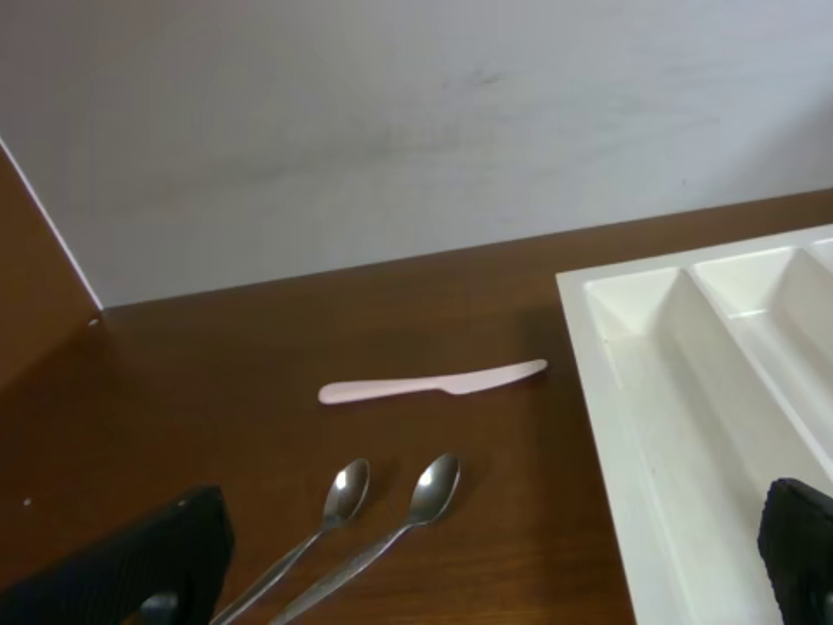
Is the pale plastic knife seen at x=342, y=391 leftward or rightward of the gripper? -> Confirmed: left.
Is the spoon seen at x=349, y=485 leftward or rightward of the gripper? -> Confirmed: left.
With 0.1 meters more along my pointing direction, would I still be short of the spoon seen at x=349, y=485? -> Yes.
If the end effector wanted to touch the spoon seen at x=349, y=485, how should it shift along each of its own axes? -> It's 8.8 centimeters to the left, 16.4 centimeters down and 18.2 centimeters forward.
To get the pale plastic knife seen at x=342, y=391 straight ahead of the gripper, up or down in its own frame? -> It's down in the gripper's frame.
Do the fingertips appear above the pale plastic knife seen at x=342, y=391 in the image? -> No.
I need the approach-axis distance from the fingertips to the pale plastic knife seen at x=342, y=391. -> 29.2 centimeters more.
